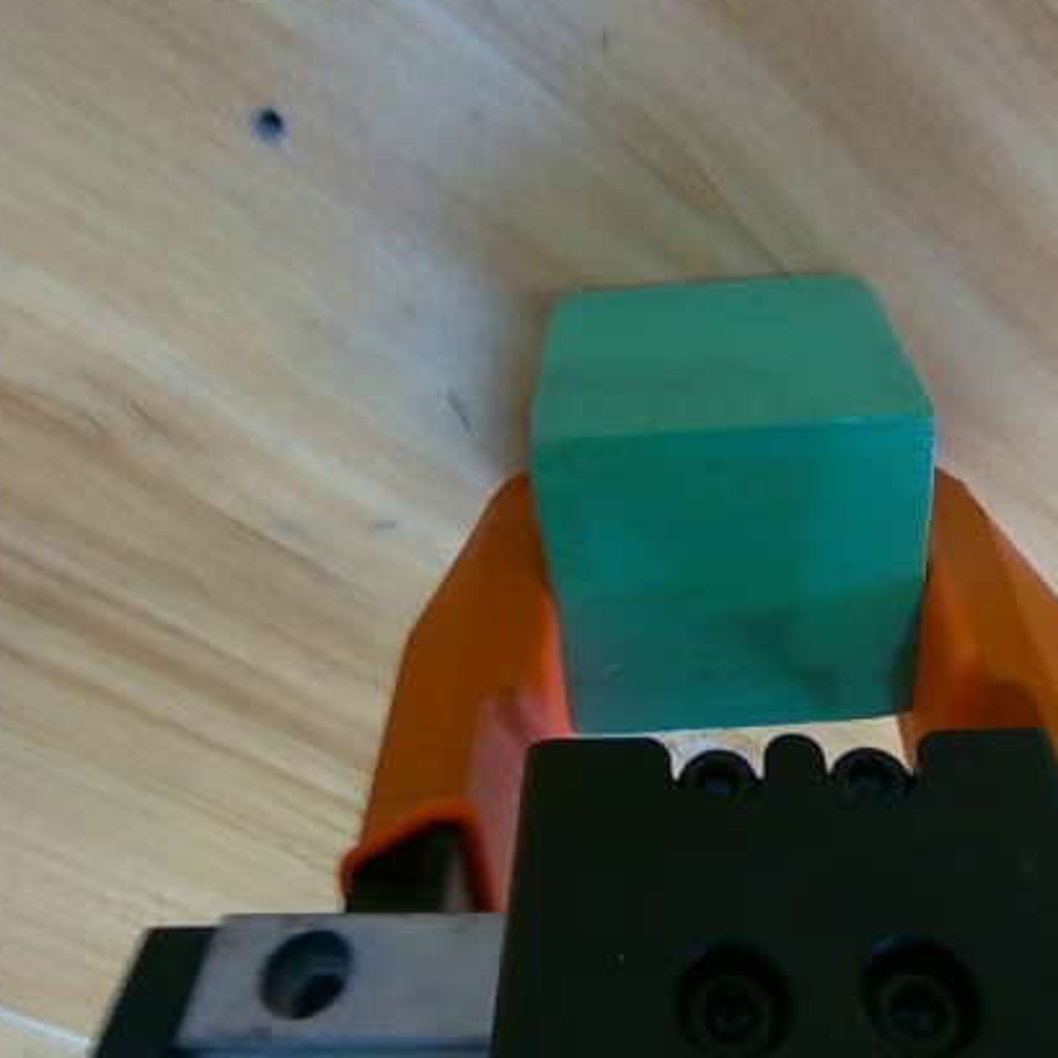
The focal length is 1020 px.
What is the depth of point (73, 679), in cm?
16.6
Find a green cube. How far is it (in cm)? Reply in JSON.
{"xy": [730, 495], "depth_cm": 10.1}
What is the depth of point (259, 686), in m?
0.17
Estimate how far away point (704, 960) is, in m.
0.06
